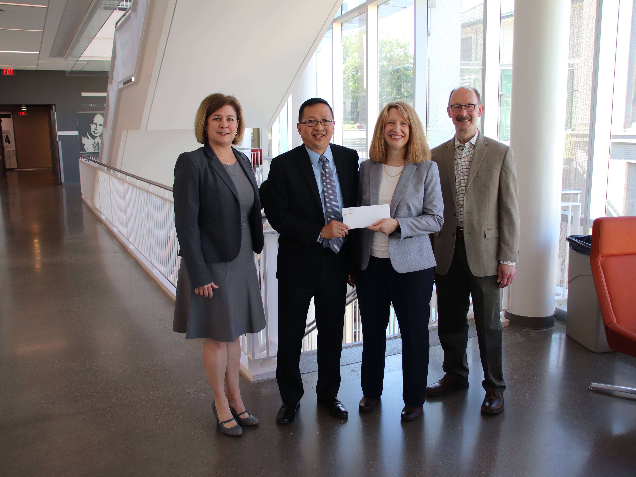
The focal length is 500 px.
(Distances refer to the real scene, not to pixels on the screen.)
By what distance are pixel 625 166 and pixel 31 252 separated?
7576mm

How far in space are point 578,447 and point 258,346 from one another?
1.95 metres

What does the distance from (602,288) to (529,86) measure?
1.72 meters

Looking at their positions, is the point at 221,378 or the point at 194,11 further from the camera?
the point at 194,11

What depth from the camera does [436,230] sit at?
2.59 m

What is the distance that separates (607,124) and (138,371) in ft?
14.4

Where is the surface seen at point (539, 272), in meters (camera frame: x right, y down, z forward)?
(1.82, 0.28, 4.13)

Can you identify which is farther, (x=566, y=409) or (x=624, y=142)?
(x=624, y=142)

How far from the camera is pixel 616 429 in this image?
2.71 meters

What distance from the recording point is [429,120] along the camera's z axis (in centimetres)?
790

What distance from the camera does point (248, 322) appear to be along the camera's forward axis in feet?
8.71

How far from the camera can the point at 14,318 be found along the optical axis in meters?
4.62

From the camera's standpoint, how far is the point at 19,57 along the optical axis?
52.9ft

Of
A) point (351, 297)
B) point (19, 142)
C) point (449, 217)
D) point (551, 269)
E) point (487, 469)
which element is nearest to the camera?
point (487, 469)

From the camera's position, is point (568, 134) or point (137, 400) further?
point (568, 134)

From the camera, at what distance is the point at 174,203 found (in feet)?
7.66

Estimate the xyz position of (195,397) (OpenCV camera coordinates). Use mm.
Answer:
(-753, 979, 3108)

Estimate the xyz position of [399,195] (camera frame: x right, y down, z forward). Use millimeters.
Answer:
(411, -215, 2532)

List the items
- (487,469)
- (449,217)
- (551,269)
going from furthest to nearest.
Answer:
1. (551,269)
2. (449,217)
3. (487,469)

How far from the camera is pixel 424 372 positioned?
273 cm

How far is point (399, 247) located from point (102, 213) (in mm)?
9058

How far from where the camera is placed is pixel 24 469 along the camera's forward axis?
2427 millimetres

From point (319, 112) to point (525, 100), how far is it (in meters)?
2.32
